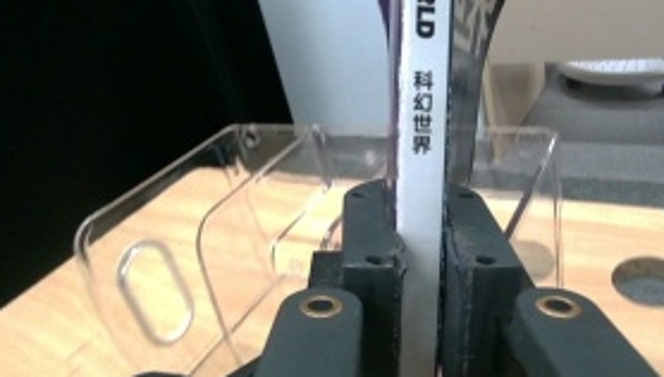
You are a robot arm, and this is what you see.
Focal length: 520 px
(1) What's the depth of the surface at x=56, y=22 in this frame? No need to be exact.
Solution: Approximately 56 in
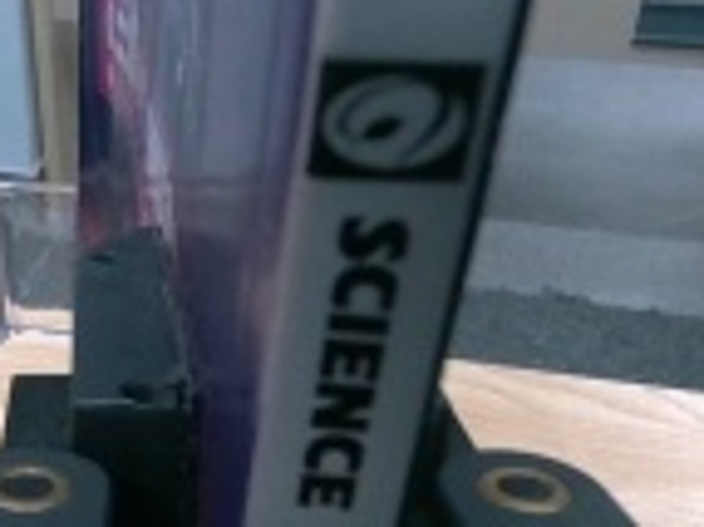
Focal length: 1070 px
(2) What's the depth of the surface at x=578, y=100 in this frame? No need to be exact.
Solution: Approximately 84 in
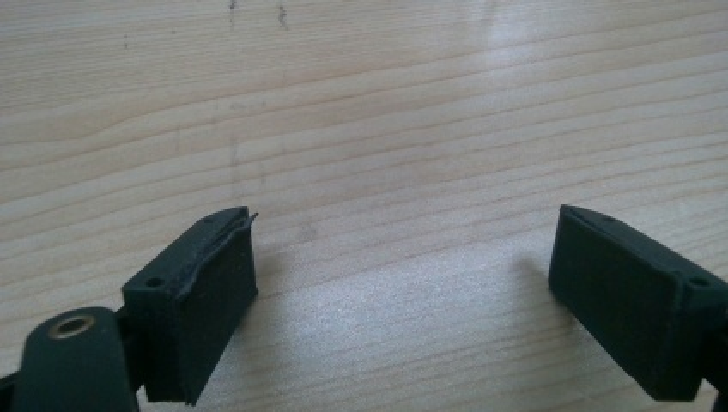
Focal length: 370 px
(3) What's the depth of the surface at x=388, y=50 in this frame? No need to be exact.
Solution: Approximately 6 in
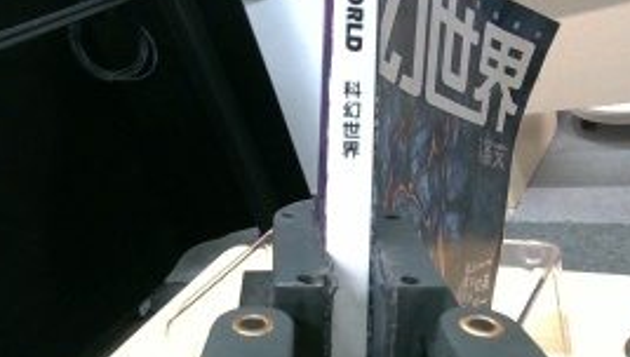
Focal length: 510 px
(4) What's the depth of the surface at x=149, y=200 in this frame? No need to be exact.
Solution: Approximately 67 in
